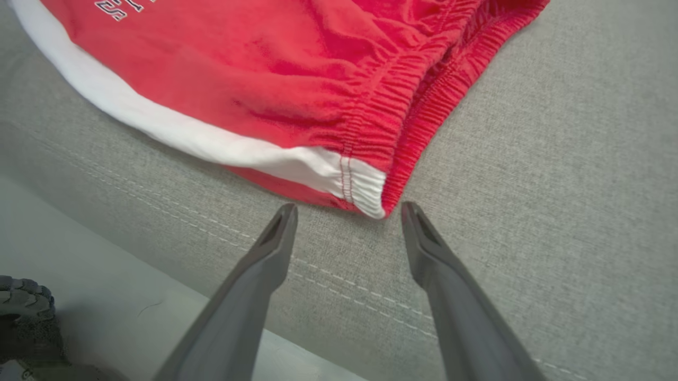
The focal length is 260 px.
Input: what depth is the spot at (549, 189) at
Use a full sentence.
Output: The camera depth at the spot at (549, 189) is 4.6 inches.
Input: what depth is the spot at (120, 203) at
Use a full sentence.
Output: The camera depth at the spot at (120, 203) is 5.9 inches.
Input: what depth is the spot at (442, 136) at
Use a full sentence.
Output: The camera depth at the spot at (442, 136) is 5.0 inches.
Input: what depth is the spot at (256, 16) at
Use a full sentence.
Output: The camera depth at the spot at (256, 16) is 6.3 inches.
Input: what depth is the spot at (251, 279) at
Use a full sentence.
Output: The camera depth at the spot at (251, 279) is 2.8 inches.
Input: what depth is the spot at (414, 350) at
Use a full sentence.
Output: The camera depth at the spot at (414, 350) is 4.5 inches.
